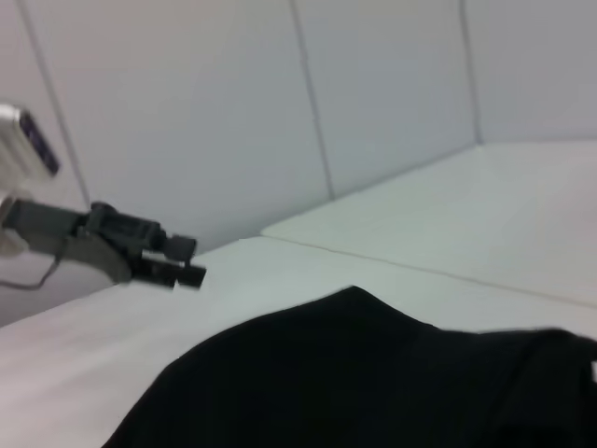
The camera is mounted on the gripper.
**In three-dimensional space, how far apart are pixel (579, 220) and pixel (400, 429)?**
43.0 centimetres

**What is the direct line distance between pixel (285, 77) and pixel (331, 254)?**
36.2 centimetres

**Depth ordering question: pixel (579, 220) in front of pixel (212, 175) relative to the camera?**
yes

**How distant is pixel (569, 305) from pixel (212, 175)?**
57.6 centimetres

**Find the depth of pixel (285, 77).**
93.8 centimetres

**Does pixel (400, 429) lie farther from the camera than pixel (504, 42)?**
no

